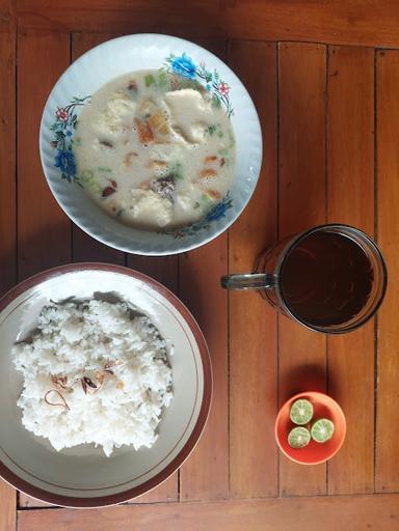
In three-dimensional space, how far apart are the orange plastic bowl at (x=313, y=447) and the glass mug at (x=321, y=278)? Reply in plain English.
roughly 15.9 cm

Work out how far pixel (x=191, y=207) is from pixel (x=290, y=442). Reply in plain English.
22.9 cm or so.

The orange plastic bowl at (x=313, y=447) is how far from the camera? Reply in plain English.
That's 76.3 cm.

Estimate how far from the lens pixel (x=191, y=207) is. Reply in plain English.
The camera is 71.6 cm from pixel (x=191, y=207).

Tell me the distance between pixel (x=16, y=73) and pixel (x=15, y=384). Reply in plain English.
They're about 27.5 cm apart.

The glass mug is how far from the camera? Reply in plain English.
Around 72.5 cm.

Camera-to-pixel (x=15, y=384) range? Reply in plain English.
I'd say 73.2 cm.

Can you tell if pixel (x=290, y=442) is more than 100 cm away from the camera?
No.

